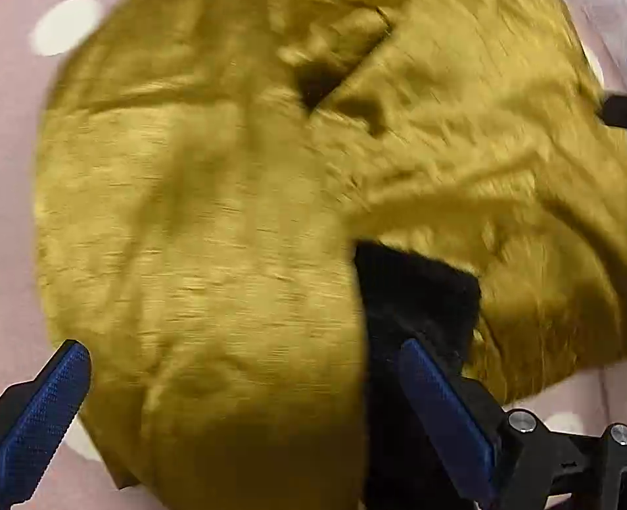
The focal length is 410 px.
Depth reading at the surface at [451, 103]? 25.0 centimetres
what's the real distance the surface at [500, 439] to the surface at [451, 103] 23.2 centimetres
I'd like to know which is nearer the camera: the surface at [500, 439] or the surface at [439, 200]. the surface at [500, 439]
